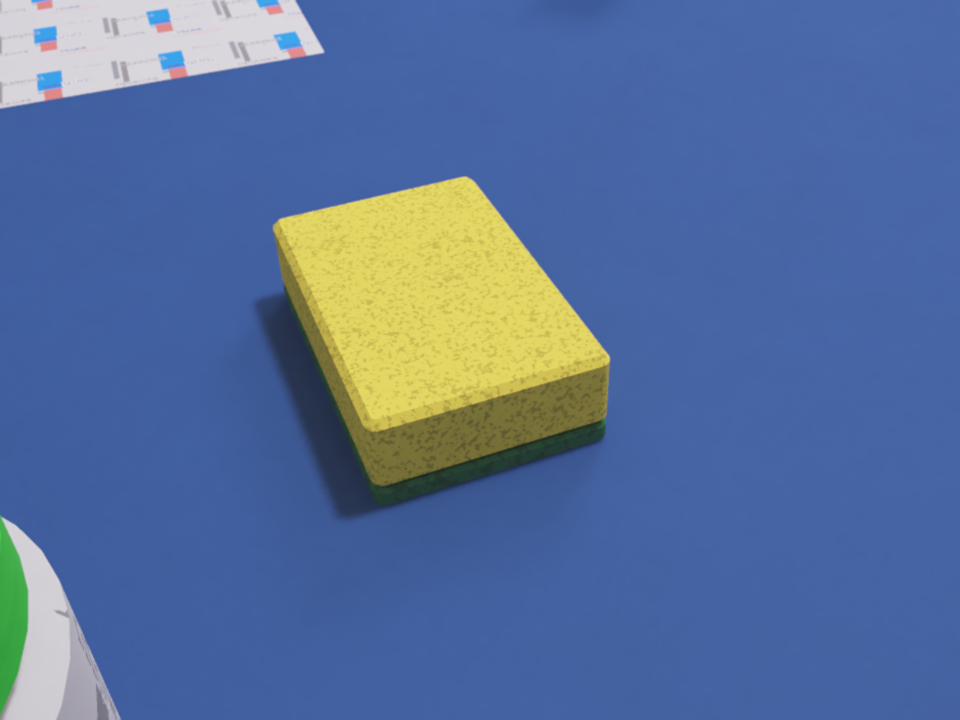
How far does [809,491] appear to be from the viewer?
268 mm

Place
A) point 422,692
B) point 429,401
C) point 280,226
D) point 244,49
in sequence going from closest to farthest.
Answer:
point 422,692, point 429,401, point 280,226, point 244,49

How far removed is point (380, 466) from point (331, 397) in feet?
0.138

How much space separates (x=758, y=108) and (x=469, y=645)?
270 mm

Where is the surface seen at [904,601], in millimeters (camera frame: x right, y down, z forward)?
(95, 54, 242)

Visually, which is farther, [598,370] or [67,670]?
[598,370]

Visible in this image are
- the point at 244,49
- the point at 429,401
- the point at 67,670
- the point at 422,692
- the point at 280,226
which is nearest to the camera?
the point at 67,670

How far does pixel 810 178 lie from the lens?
0.382 meters

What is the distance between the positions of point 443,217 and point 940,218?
169 millimetres

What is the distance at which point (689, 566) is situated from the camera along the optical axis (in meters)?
0.251

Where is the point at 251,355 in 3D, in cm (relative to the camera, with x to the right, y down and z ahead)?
(-6.7, -0.1, 31.6)

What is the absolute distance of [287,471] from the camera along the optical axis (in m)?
0.279

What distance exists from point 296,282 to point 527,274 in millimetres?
64

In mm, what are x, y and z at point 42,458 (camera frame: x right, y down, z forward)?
(-116, 26, 286)

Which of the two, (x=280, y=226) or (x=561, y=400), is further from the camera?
(x=280, y=226)

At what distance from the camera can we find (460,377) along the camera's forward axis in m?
0.262

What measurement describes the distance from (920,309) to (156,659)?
234mm

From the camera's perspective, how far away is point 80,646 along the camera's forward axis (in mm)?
145

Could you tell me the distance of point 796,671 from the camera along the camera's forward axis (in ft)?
0.751

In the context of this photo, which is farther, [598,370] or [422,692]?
[598,370]

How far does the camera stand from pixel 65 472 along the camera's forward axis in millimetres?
281

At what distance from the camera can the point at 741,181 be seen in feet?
1.252

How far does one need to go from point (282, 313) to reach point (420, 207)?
0.176ft
